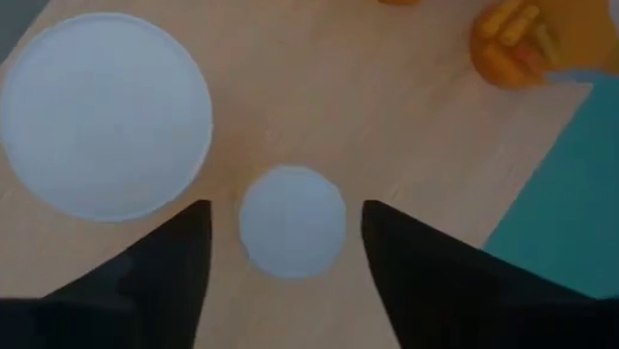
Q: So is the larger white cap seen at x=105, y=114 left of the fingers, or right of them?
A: The larger white cap seen at x=105, y=114? left.
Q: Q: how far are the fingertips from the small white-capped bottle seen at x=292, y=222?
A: I estimate 0.8 in.
